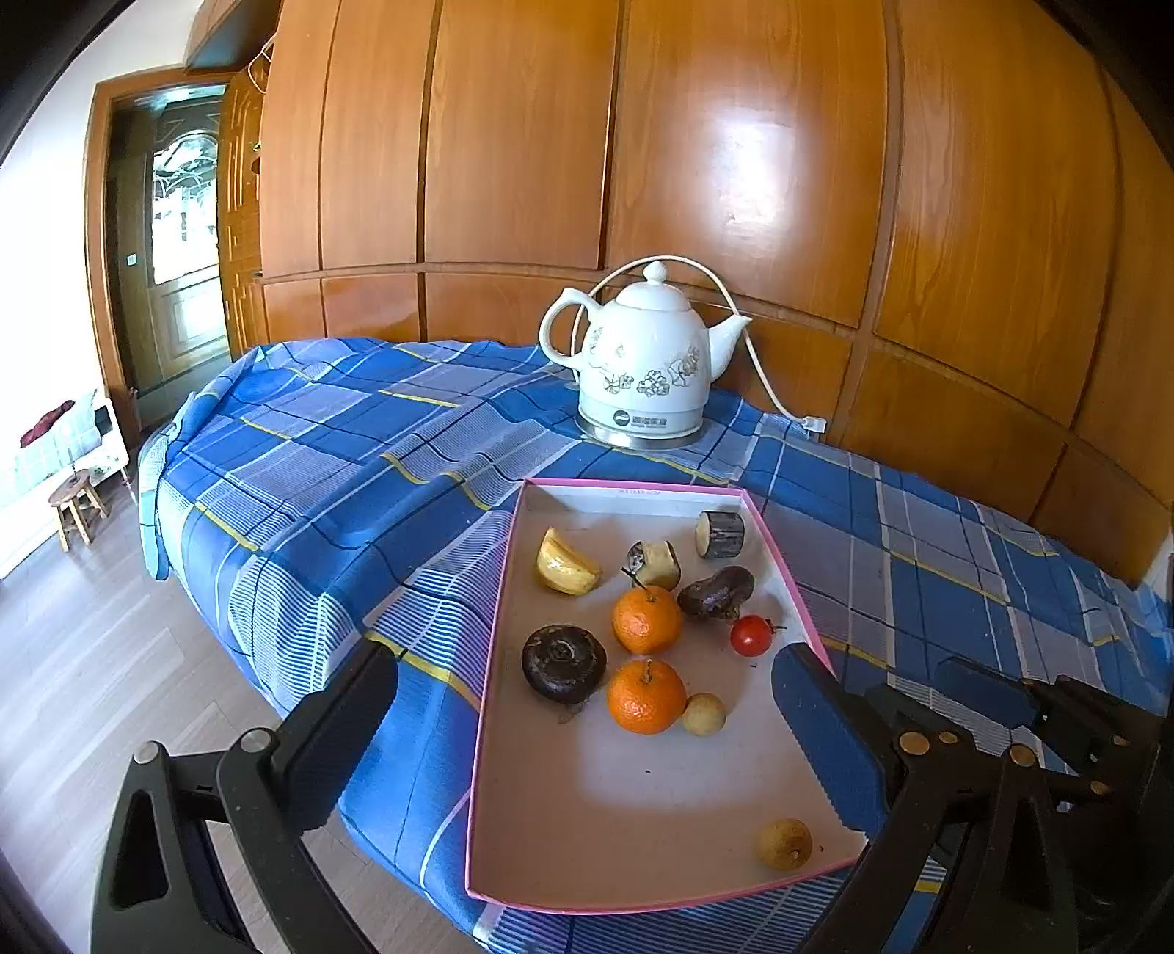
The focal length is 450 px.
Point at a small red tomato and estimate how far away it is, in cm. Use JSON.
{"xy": [752, 634], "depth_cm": 25.1}
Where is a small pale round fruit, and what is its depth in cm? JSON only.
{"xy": [703, 717], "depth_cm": 20.5}
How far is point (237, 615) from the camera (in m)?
0.282
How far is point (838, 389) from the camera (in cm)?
53.4
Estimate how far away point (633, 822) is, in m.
0.176
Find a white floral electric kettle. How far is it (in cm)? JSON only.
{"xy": [650, 359], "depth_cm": 43.3}
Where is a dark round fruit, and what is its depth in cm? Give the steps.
Pixel: (564, 660)
Edges: (522, 649), (602, 676)
Apparent size = √((602 − 522)² + (676 − 649)²) = 84 px
Actual size ≈ 4.5 cm
Depth = focal length × actual size / apparent size = 450 × 4.5 / 84 = 24.1 cm
